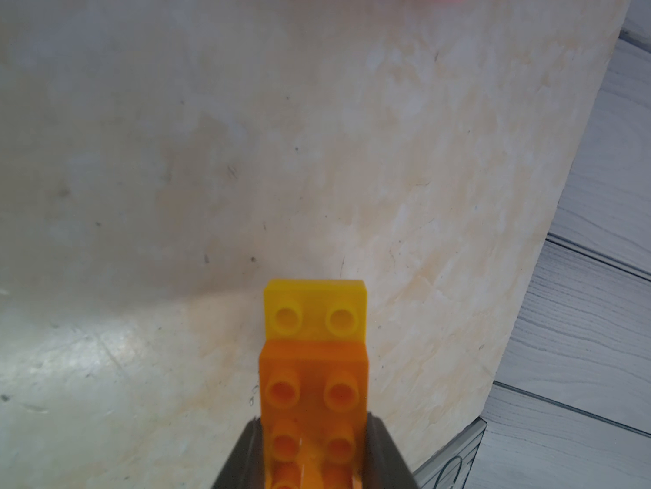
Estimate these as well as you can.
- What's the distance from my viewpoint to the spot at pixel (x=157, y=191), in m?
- It's about 0.099 m away.
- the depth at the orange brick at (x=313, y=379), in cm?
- Depth: 8.0 cm.
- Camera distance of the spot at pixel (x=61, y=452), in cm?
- The spot at pixel (x=61, y=452) sits about 10.2 cm away.
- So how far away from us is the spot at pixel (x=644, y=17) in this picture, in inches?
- The spot at pixel (x=644, y=17) sits about 12.7 in away.
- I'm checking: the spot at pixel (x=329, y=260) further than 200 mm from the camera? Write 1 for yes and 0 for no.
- 0
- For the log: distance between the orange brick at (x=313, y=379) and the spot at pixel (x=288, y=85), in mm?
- About 100 mm apart.
